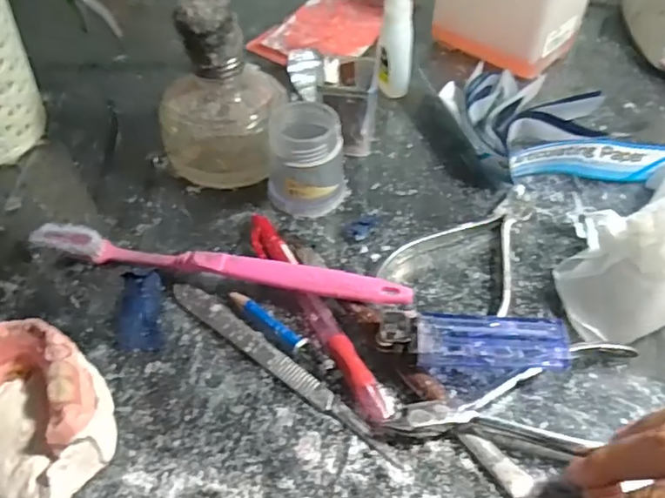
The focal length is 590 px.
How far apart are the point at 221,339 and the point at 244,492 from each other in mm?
73

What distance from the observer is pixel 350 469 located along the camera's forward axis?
9.54 inches

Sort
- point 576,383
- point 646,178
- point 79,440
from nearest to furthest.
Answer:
point 79,440 → point 576,383 → point 646,178

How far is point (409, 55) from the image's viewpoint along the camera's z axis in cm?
39.3

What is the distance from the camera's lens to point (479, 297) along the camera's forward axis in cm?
30.0

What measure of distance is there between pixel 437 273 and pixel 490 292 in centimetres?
2.8

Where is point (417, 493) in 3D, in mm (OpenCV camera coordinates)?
(34, 97, 236)

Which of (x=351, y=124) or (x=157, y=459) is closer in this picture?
(x=157, y=459)

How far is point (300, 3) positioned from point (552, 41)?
0.668 ft

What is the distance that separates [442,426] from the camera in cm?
24.2

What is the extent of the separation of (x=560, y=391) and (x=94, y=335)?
0.717 feet

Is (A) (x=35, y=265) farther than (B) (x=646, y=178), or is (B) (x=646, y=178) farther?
(B) (x=646, y=178)

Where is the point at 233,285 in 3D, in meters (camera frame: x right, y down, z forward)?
(-0.051, 0.019, 0.306)

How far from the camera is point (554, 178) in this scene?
1.174 ft

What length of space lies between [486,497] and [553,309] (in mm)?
103

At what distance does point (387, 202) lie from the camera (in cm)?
34.5

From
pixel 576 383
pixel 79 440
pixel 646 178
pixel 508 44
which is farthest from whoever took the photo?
pixel 508 44

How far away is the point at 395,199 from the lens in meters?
0.347

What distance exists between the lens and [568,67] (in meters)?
0.442

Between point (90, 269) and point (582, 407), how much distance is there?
0.822 feet

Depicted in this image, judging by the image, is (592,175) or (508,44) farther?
(508,44)

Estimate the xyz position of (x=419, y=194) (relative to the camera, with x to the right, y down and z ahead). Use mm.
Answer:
(51, -32, 350)

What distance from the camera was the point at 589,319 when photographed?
0.285 metres
